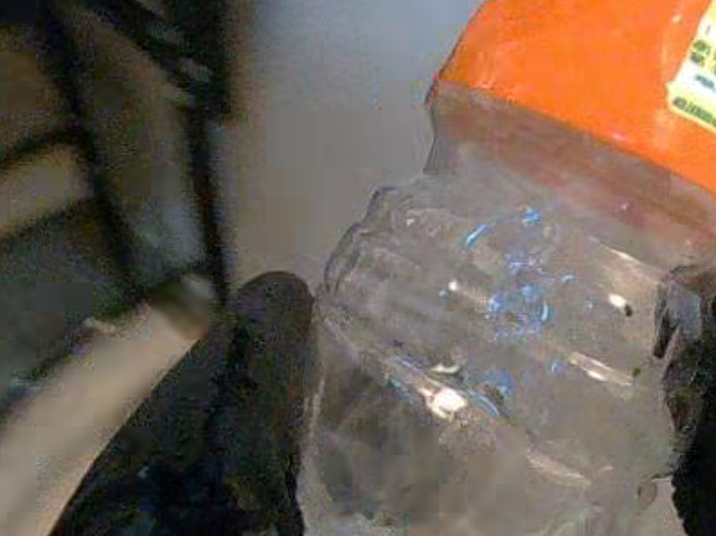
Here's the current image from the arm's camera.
Along the camera's viewing axis, the spot at pixel (247, 339) is 8.1 cm out.
The actual distance between the spot at pixel (438, 454) and the spot at pixel (247, 339) is close to 2.4 cm.
The segment joining the spot at pixel (277, 403) and the spot at pixel (621, 533) has a length of 4.2 cm.
Judging by eye, the spot at pixel (450, 346) is 7.7 cm from the camera.
